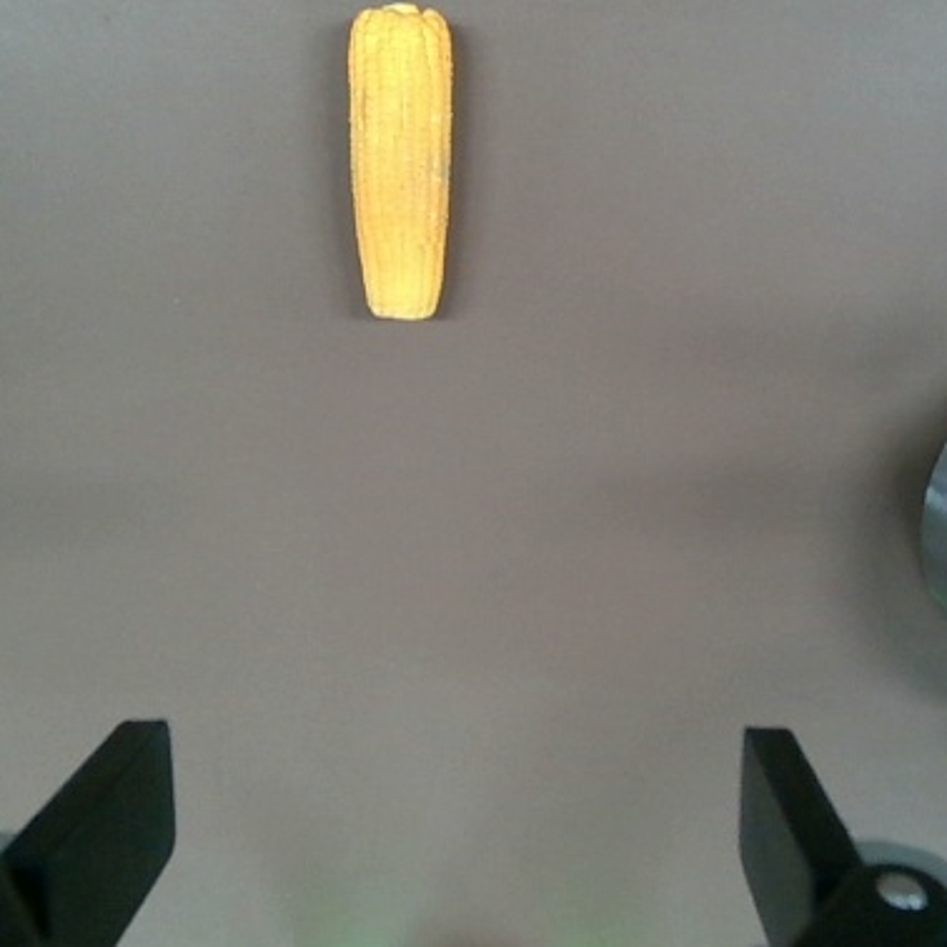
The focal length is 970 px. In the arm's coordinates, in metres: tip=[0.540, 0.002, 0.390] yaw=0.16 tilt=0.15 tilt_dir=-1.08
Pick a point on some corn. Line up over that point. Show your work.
Corn: pixel (399, 61)
Spot straight below the gripper: (469, 327)
Gap right in the image ≈ -0.030 m
Gap up in the image ≈ 0.139 m
Image right, in the arm's axes = (cos(yaw), sin(yaw)) = (cos(0.16), sin(0.16)) = (0.987, 0.159)
Image up, in the arm's axes = (-sin(yaw), cos(yaw)) = (-0.159, 0.987)
Move = gap right × image right + gap up × image up = -0.030 × (0.987, 0.159) + 0.139 × (-0.159, 0.987) = (-0.052, 0.132) m
New position = tip + move = (0.540, 0.002) + (-0.052, 0.132) = (0.488, 0.134) m
Length of the move = √((-0.052)² + 0.132²) = 0.142 m
Already lined up (within 0.02 m)? 0.142 ≥ 0.02, so no
